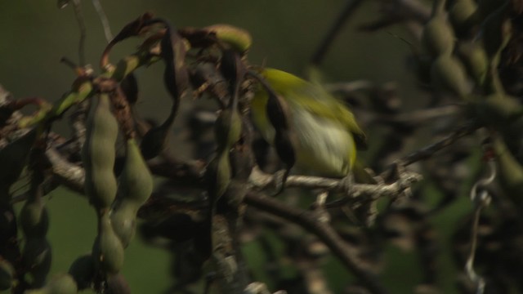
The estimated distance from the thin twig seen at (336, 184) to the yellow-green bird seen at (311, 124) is 10.4 centimetres.
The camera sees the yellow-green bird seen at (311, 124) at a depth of 109.8 centimetres.
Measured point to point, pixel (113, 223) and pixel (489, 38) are 25.1 centimetres apart.
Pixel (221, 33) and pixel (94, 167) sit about 10.8 centimetres from each other.
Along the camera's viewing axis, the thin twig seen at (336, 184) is 99.9 centimetres out.
